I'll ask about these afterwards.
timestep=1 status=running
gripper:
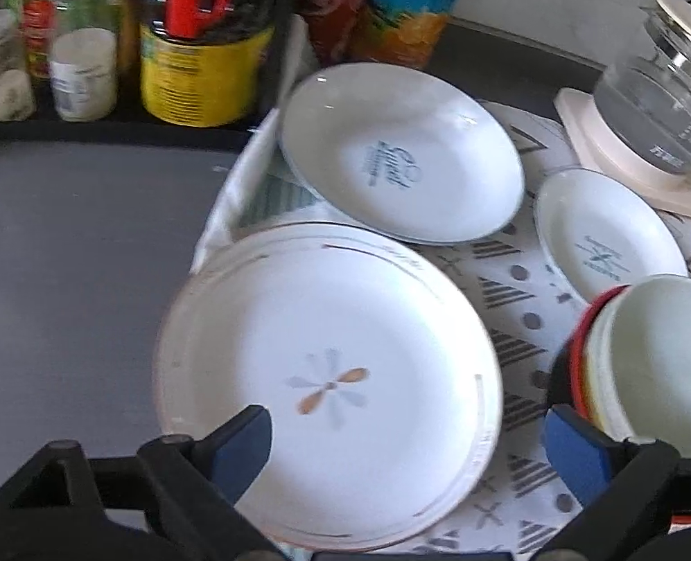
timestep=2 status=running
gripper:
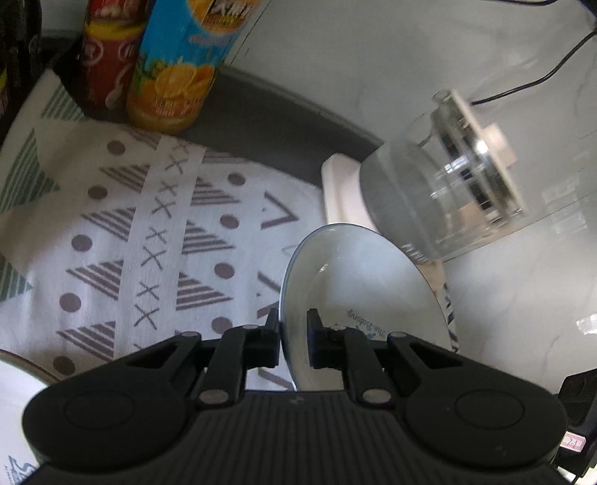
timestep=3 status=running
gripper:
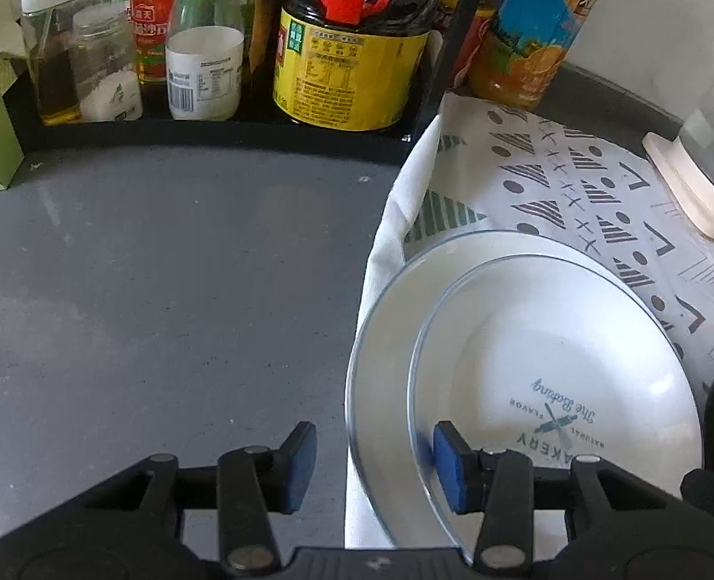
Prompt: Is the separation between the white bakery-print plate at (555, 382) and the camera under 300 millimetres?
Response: yep

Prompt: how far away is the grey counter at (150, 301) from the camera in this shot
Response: around 225 millimetres

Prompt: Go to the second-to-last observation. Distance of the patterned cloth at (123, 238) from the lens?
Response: around 193 millimetres

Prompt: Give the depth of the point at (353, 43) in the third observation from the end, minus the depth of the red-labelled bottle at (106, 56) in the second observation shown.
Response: 338 millimetres

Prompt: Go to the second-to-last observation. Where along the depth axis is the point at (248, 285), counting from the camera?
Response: around 243 millimetres

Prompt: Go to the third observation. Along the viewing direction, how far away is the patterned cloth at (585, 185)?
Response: around 364 millimetres

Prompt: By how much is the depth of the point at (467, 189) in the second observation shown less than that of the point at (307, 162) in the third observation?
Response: 91 millimetres

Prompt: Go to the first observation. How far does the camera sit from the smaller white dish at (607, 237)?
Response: around 459 millimetres

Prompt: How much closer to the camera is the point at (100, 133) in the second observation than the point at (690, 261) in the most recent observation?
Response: 147 millimetres

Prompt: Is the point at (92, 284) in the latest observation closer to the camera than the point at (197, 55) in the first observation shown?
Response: yep

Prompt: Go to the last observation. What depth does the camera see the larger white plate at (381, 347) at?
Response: around 172 millimetres

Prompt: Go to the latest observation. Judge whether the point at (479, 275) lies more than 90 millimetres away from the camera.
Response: yep

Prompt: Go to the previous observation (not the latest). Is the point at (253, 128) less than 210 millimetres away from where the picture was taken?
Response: nope

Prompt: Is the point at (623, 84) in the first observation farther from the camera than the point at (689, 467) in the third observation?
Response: yep

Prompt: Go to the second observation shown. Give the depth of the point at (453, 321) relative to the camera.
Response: around 425 millimetres

